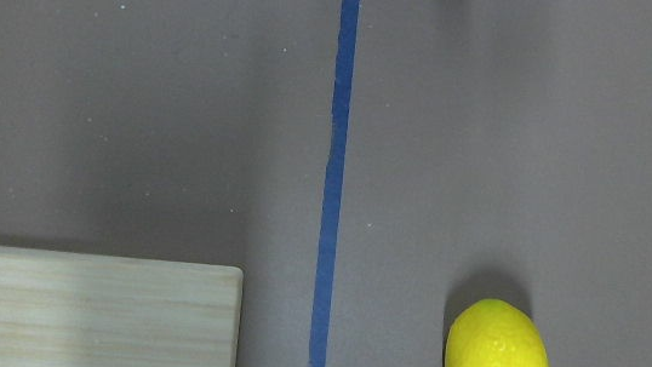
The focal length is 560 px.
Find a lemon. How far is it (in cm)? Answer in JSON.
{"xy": [496, 351], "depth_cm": 27.9}
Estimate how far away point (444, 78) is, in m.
0.32
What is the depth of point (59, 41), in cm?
30.7
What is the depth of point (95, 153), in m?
0.31
